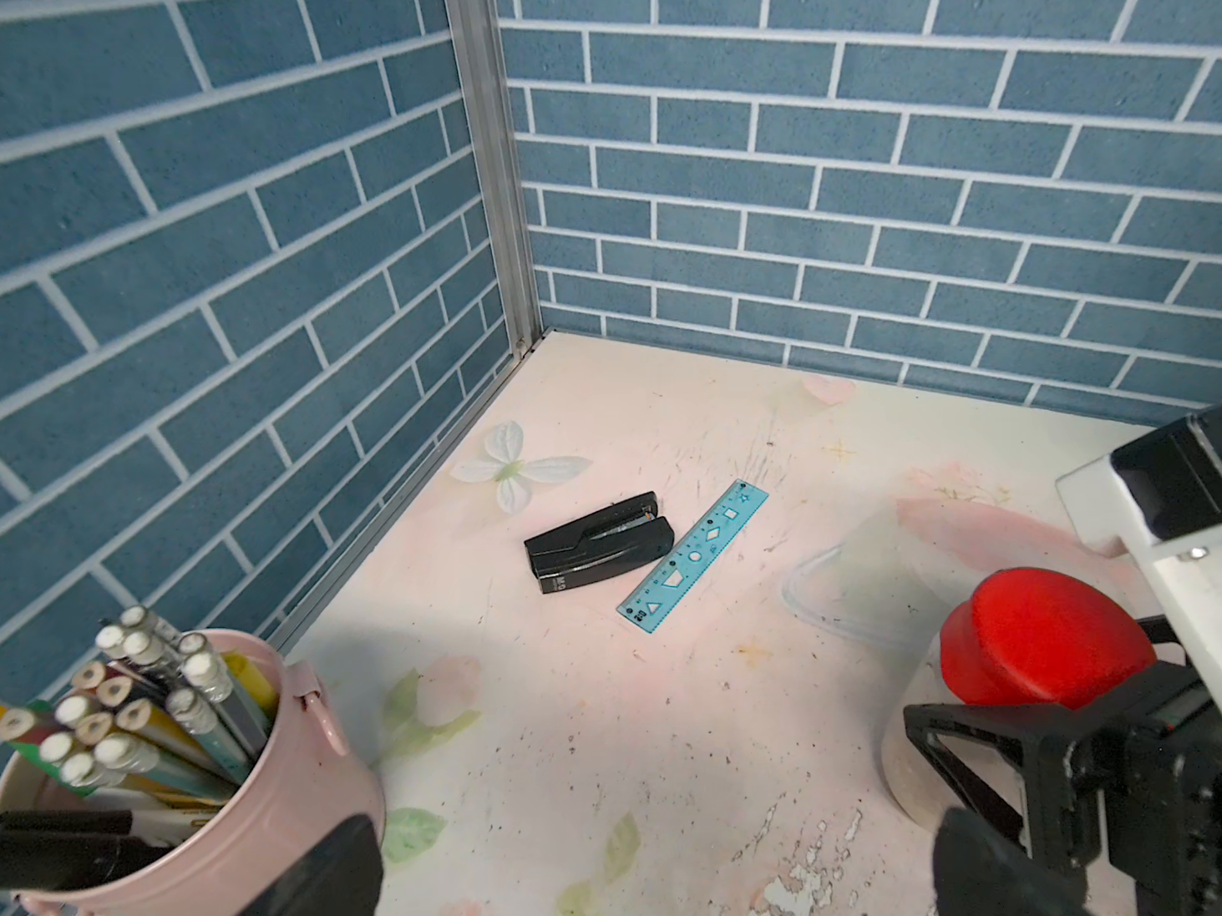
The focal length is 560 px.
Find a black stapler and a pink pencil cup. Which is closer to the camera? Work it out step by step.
Black stapler: pixel (595, 544), depth ~ 39.1 cm
Pink pencil cup: pixel (287, 768), depth ~ 22.0 cm
Depths: 22.0 < 39.1
Answer: pink pencil cup
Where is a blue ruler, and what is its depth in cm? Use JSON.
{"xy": [691, 559], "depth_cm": 41.1}
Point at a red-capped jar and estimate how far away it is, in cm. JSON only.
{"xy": [1032, 647], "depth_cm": 20.9}
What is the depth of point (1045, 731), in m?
0.181
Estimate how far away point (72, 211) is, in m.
0.278
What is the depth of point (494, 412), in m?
0.540
